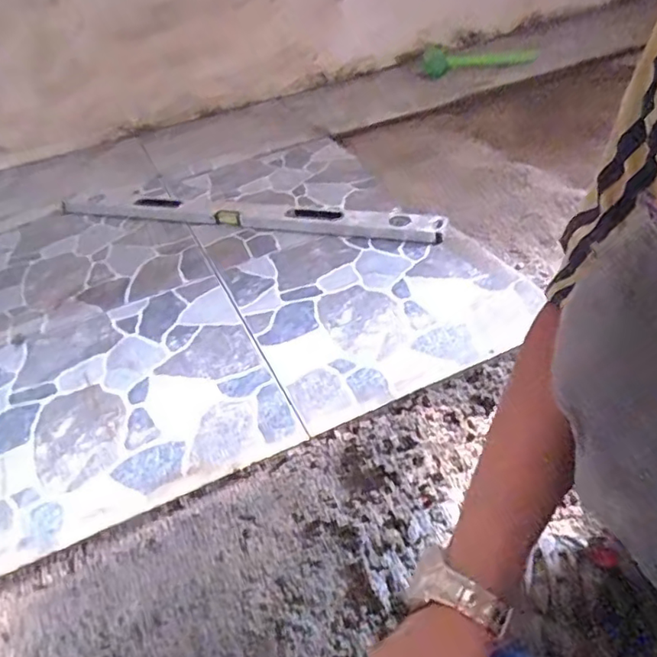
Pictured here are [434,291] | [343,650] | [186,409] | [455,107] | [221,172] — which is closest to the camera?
[343,650]

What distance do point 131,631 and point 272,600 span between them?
14.0cm

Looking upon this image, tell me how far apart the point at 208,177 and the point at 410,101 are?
22.48 inches

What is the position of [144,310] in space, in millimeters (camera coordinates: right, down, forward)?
(-289, -28, 872)

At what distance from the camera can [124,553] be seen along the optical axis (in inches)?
23.49

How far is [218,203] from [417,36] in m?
0.938

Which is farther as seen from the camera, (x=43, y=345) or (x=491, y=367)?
(x=43, y=345)

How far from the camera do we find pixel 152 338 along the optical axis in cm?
82.0

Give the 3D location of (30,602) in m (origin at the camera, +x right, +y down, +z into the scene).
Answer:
(-0.309, 0.284, 0.577)

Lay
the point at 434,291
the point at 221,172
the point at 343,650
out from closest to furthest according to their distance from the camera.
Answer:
the point at 343,650 < the point at 434,291 < the point at 221,172

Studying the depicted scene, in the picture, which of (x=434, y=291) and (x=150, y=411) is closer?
(x=150, y=411)

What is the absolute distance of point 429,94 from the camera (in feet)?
4.623

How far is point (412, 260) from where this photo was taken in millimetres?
891

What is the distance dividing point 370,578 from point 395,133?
1004 millimetres

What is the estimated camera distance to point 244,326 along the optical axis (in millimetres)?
820

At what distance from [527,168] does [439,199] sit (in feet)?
0.575

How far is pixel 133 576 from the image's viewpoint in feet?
1.907

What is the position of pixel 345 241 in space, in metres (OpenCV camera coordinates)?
(0.029, -0.148, 0.951)

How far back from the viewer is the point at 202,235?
1006 mm

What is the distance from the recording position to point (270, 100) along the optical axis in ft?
4.639

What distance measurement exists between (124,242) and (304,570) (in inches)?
27.81

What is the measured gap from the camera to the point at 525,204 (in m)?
0.960

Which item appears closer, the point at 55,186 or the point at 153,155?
the point at 55,186
